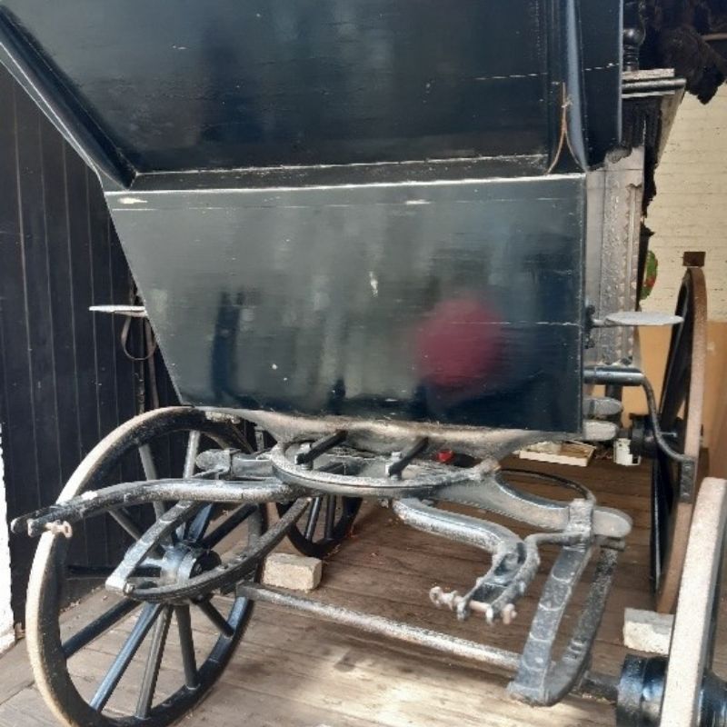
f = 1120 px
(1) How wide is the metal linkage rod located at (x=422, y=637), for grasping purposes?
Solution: 0.04 m
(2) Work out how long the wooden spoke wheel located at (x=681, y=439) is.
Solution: 1.09 m
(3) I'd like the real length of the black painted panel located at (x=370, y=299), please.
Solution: 1.02 m
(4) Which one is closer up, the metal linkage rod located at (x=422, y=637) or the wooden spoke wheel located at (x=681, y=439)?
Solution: the metal linkage rod
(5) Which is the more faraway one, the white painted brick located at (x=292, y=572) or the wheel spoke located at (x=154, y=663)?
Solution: the white painted brick
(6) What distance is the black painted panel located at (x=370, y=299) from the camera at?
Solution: 2.54 m
